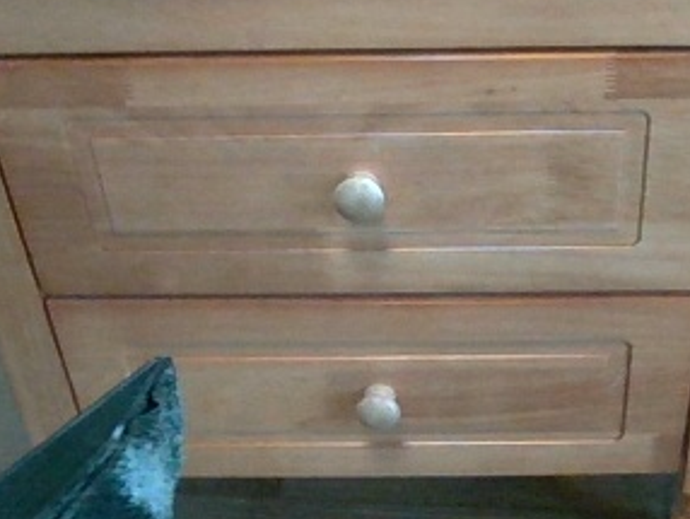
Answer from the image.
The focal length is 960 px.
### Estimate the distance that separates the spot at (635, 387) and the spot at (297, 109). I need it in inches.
10.2

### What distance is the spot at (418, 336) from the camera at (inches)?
21.8

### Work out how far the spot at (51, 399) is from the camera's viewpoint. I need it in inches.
24.1

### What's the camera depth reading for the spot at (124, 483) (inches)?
3.6

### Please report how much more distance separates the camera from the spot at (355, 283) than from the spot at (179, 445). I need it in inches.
16.9

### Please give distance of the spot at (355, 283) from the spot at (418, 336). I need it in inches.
2.0

